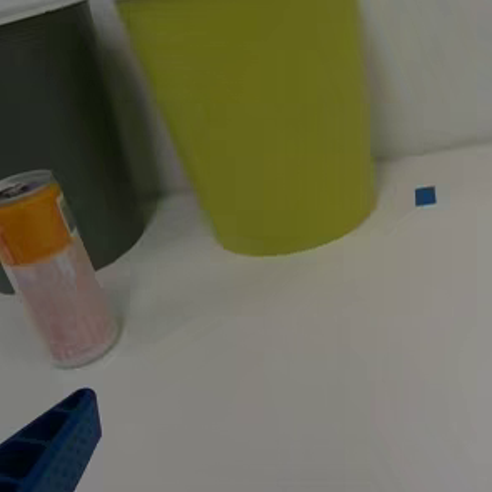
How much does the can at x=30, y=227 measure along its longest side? I make the can at x=30, y=227 about 13.8 cm.
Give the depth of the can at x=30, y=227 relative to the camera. Somewhere near 41.7 cm.
